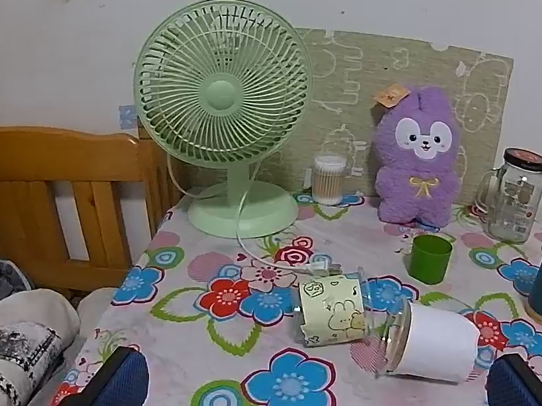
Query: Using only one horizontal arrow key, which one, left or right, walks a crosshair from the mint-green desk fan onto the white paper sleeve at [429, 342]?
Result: right
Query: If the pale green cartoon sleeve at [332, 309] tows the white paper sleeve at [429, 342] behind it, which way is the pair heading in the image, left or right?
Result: left
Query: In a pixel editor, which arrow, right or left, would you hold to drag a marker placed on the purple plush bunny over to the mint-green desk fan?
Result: left
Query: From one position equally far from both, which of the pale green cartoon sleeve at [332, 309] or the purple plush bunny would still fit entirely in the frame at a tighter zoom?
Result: the pale green cartoon sleeve
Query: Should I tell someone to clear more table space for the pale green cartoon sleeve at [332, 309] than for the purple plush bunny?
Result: no
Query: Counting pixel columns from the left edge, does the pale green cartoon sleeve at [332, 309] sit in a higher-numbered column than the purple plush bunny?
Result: no
